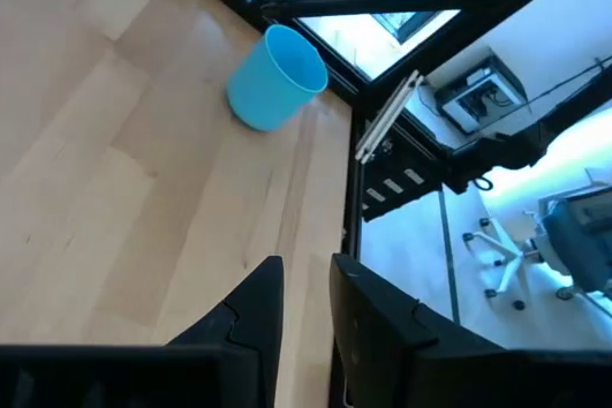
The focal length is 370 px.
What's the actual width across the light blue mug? It measures about 3.0 inches.
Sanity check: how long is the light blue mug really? Roughly 4.5 inches.
